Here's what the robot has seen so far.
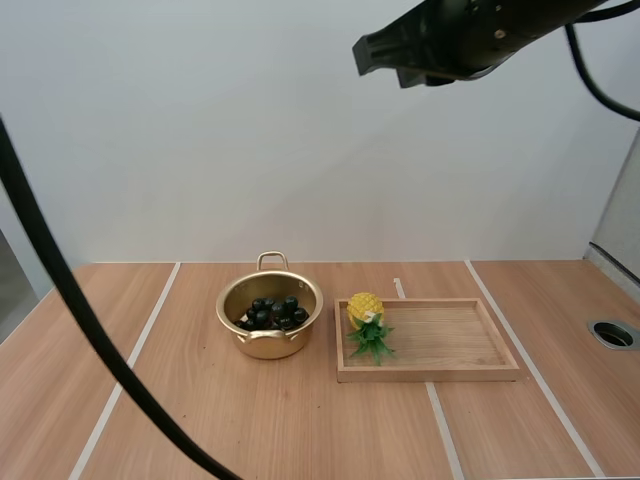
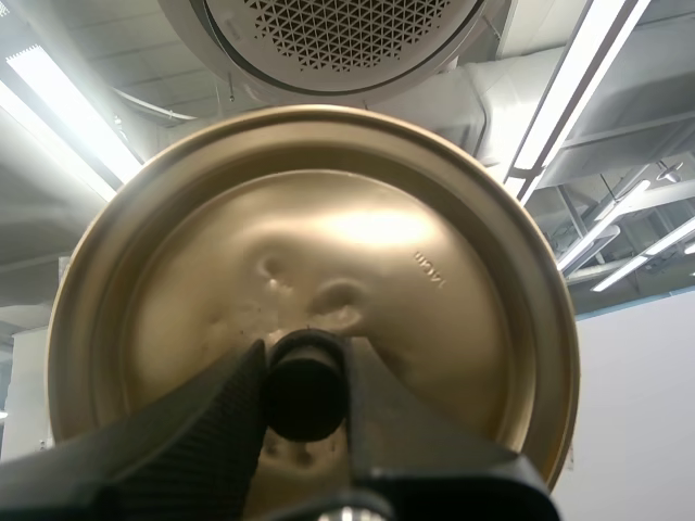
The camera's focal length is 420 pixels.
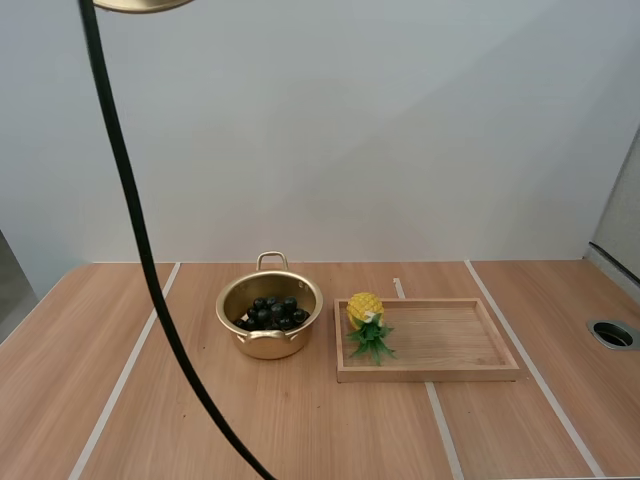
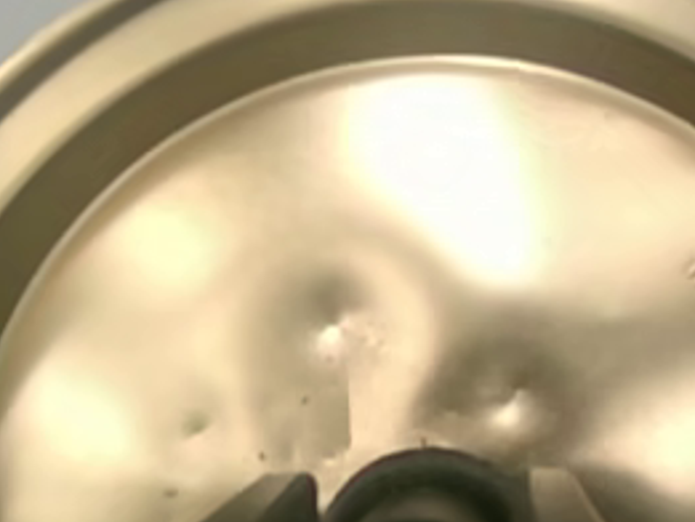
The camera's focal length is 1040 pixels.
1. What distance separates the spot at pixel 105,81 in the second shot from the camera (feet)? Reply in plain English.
7.5 ft from the camera.
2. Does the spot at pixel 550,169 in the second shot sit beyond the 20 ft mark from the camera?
No
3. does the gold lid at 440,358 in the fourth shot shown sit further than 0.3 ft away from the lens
Yes
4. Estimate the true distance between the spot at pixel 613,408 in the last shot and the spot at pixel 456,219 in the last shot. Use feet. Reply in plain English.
About 0.1 ft apart.
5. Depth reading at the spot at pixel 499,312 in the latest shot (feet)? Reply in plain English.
The depth is 0.5 ft.
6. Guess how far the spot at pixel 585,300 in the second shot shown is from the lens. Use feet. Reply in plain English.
The camera is 16.4 ft from the spot at pixel 585,300 in the second shot shown.
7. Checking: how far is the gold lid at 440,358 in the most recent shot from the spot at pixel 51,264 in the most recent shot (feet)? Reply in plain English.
That's roughly 0.2 ft.
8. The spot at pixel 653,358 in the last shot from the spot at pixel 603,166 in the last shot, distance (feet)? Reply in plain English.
0.1 ft or so.
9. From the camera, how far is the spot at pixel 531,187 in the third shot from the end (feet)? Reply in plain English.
8.0 ft, roughly.
